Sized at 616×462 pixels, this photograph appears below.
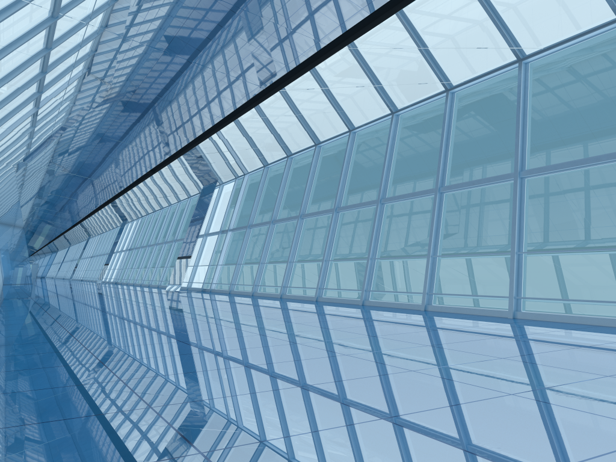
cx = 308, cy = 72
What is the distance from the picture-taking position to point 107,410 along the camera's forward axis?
9.90 feet

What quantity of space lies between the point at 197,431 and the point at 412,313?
7.04 metres

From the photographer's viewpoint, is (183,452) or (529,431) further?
(529,431)

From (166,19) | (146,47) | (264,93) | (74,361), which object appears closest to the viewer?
(74,361)

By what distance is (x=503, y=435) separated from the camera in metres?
2.44

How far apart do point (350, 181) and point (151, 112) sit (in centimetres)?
3366

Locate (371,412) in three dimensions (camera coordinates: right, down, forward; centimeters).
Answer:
(36, 192, 287)

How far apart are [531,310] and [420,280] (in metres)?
12.6

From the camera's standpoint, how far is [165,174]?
16409mm

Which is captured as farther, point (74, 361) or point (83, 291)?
point (83, 291)

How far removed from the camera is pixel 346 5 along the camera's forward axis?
5936 mm

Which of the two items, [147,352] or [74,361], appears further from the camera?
[147,352]

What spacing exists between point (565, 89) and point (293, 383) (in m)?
58.8

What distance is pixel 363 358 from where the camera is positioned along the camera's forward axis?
4.59 meters

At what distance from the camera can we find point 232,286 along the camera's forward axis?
17.6 metres

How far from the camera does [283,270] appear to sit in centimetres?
3564

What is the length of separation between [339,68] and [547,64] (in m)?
54.6

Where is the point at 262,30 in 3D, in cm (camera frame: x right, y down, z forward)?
(-60, -56, 676)

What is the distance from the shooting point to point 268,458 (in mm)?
2205

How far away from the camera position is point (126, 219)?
121 feet

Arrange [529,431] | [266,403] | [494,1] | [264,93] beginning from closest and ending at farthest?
[529,431] → [266,403] → [494,1] → [264,93]

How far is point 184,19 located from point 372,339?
4.54m

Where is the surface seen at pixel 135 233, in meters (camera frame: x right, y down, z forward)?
(-12.46, 11.58, 36.69)
